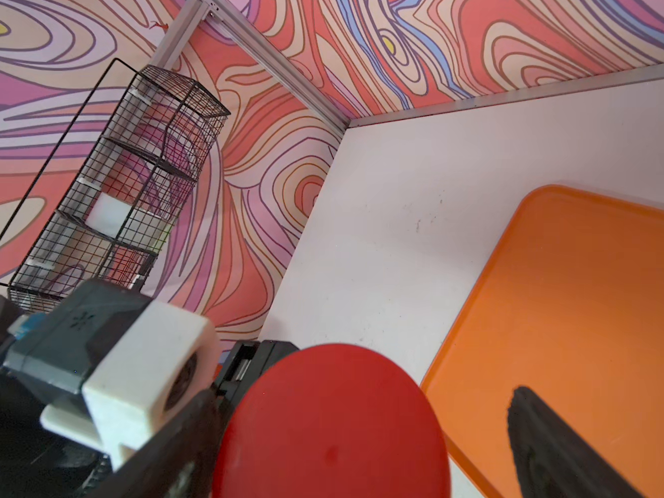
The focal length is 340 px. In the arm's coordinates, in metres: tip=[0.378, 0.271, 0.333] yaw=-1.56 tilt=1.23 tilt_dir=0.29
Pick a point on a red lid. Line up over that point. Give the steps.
Red lid: at (334, 438)
Going straight down, the gripper lands at: (369, 407)
Offset right in the picture ~ 0.002 m
Offset up in the picture ~ -0.008 m
Picture right, in the arm's axes = (cos(yaw), sin(yaw)) = (cos(-1.56), sin(-1.56)) = (0.011, -1.000)
Picture up, in the arm's axes = (-sin(yaw), cos(yaw)) = (1.000, 0.011)
Move = offset right * picture right + offset up * picture up = 0.002 * (0.011, -1.000) + (-0.008) * (1.000, 0.011) = (-0.008, -0.002) m
Goal = tip + move = (0.378, 0.271) + (-0.008, -0.002) = (0.370, 0.269) m
Length of the move = sqrt((-0.008)**2 + (-0.002)**2) = 0.008 m
Lined up already (within 0.02 m)? 0.008 < 0.02, so yes
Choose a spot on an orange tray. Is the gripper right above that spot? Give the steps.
Orange tray: at (625, 302)
Going straight down, the gripper lands at: (369, 407)
Offset right in the picture ~ 0.072 m
Offset up in the picture ~ 0.123 m
Picture right, in the arm's axes = (cos(yaw), sin(yaw)) = (cos(-1.56), sin(-1.56)) = (0.011, -1.000)
Picture up, in the arm's axes = (-sin(yaw), cos(yaw)) = (1.000, 0.011)
Move = offset right * picture right + offset up * picture up = 0.072 * (0.011, -1.000) + 0.123 * (1.000, 0.011) = (0.124, -0.071) m
Goal = tip + move = (0.378, 0.271) + (0.124, -0.071) = (0.502, 0.200) m
Length of the move = sqrt(0.124**2 + (-0.071)**2) = 0.143 m
Lined up (within 0.02 m)? 0.143 >= 0.02, so no
